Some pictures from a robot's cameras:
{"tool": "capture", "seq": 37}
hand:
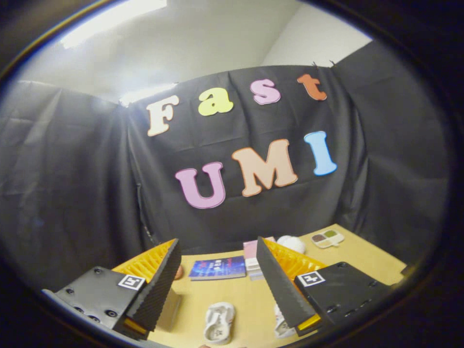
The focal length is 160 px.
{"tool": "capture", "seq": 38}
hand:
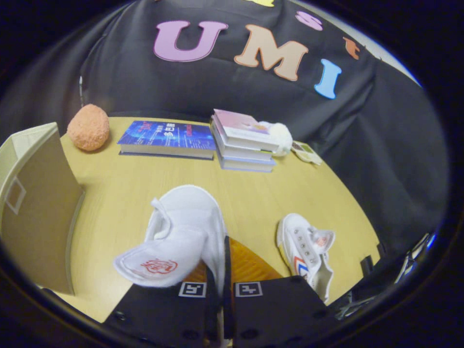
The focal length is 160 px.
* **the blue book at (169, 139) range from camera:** 16 in
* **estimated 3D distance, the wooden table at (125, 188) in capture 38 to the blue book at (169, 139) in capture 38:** 8 in
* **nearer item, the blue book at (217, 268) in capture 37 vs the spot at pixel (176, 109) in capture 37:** the blue book at (217, 268) in capture 37
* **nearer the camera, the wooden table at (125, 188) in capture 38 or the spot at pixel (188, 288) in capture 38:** the spot at pixel (188, 288) in capture 38
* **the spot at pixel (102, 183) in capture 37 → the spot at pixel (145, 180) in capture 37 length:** 12 in
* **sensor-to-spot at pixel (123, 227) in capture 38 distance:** 8 in
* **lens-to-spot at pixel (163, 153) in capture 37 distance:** 39 in
